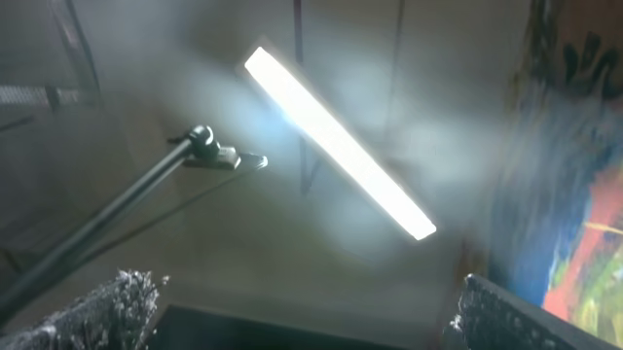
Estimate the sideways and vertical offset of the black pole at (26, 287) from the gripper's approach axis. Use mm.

It's 176 millimetres to the left and 75 millimetres down.

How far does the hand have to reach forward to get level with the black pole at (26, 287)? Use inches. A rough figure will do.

3 inches along the approach axis.

